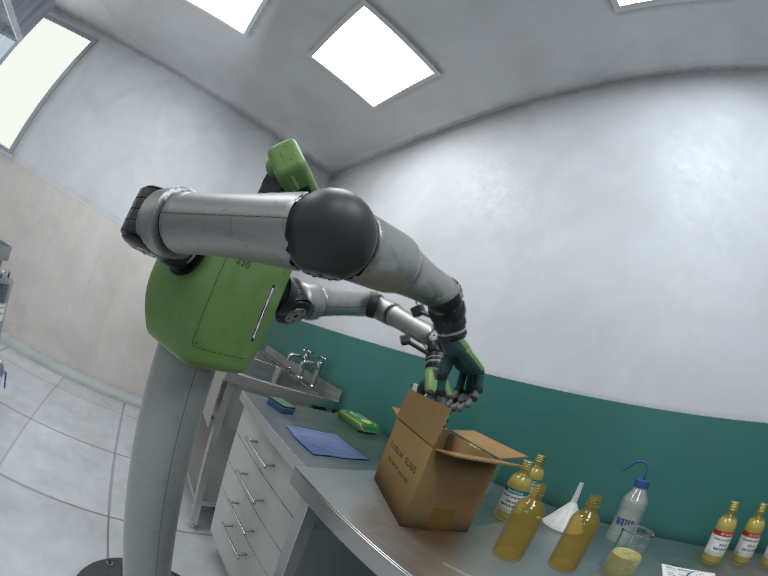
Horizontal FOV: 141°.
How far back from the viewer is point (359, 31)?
130.5 cm

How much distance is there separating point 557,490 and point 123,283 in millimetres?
2872

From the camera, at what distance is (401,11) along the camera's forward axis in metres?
1.14

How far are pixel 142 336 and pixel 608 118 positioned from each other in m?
3.32

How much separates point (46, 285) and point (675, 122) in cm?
391.3

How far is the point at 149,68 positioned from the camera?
5.592ft

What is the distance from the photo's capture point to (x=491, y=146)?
59.75 inches

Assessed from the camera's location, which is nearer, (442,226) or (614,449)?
(614,449)

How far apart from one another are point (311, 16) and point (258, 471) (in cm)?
219.8

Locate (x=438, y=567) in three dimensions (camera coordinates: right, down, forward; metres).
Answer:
(0.079, 0.406, 0.318)

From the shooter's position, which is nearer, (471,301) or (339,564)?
(339,564)

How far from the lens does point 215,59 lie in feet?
5.61

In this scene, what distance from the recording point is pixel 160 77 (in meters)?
1.80

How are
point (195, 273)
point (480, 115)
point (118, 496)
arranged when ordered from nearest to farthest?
point (195, 273)
point (118, 496)
point (480, 115)

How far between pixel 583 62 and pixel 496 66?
47.5 cm

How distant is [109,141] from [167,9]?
1.14 m

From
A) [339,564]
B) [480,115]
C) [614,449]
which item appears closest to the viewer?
[614,449]

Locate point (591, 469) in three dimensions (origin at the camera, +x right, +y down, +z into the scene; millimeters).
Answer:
(592, 518, 643)

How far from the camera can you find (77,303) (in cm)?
157.1

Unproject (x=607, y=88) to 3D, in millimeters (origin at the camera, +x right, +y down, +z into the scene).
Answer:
(1127, -1006, 1051)

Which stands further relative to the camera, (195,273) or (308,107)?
(308,107)

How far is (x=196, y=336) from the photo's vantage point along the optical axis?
0.49 meters

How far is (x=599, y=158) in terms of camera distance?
100.3cm
